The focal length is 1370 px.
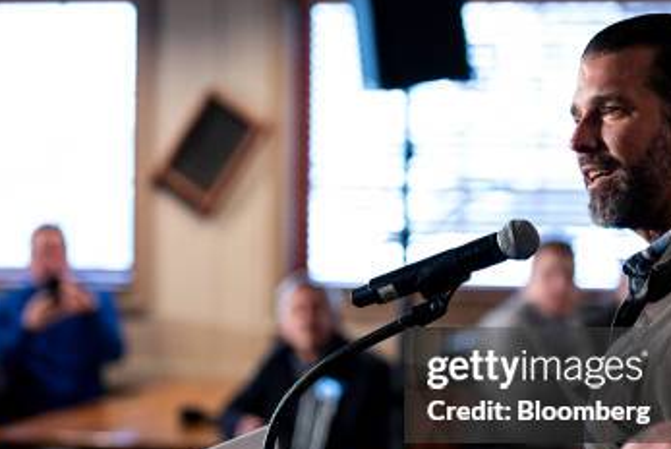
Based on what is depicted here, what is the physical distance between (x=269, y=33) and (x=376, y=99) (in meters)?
0.50

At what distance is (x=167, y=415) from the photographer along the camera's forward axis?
174 inches

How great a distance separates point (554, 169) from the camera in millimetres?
5234

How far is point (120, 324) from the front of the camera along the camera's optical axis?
5502mm

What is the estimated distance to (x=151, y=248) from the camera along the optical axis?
5.53m

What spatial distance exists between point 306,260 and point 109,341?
909mm

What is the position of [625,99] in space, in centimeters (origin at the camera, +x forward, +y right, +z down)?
(123, 26, -11)

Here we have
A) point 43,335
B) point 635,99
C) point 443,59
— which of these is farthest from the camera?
point 43,335

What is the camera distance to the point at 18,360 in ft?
15.8

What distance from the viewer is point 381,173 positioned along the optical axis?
5415mm

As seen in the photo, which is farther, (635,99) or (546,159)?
(546,159)

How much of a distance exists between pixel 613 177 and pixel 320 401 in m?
2.79

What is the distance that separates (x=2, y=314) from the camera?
501 cm

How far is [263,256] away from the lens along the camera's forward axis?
5481 mm

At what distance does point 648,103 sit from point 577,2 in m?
4.23

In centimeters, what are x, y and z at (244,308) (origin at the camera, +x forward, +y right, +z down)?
(548, -37, 34)

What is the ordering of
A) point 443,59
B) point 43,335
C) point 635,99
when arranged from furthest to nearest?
point 43,335
point 443,59
point 635,99

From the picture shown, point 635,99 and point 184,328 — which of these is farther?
point 184,328

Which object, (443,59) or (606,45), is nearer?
(606,45)

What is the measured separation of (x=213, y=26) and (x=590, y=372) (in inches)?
172

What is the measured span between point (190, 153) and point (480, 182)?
3.81 feet

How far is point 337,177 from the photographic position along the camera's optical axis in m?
5.48

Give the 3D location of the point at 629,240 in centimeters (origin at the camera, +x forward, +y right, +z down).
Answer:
(443, 95, 5)
